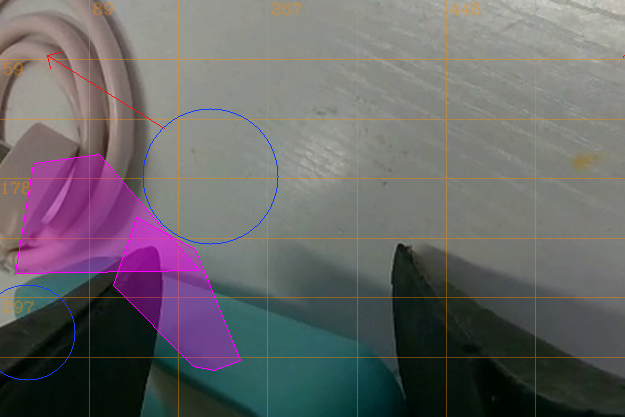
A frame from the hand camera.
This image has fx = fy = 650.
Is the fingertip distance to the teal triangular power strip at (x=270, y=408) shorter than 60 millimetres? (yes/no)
Yes
